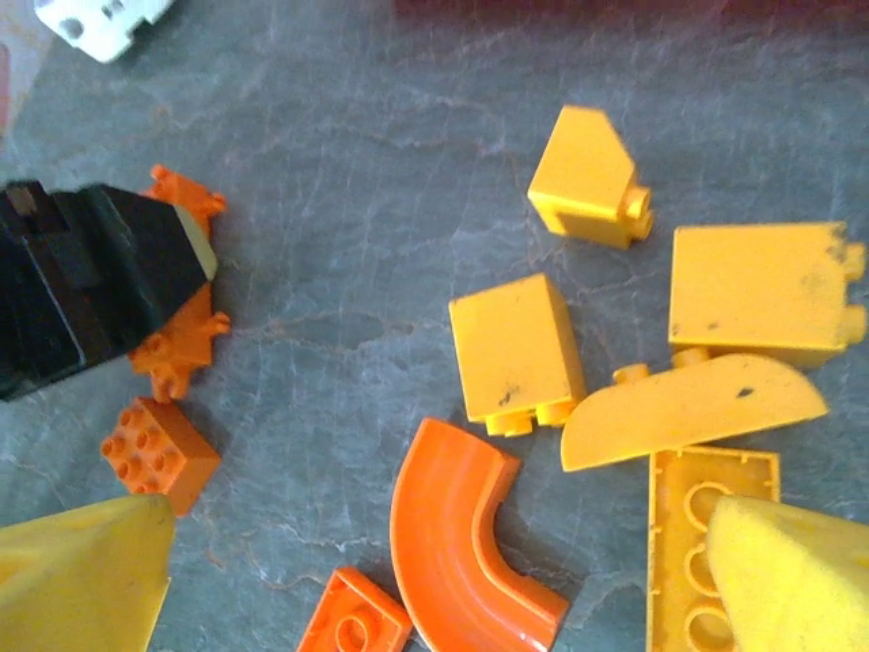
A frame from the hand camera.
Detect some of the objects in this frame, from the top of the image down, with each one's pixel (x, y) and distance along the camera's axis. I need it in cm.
1. yellow toy block: [584, 182]; 15.9 cm
2. black plastic toy part: [87, 275]; 17.8 cm
3. yellow toy block: [780, 291]; 13.1 cm
4. yellow toy block: [518, 356]; 15.6 cm
5. yellow toy block: [704, 398]; 13.3 cm
6. orange toy brick: [152, 448]; 22.8 cm
7. orange curved slide: [456, 587]; 16.5 cm
8. yellow toy block: [686, 611]; 14.1 cm
9. orange toy brick: [352, 614]; 18.0 cm

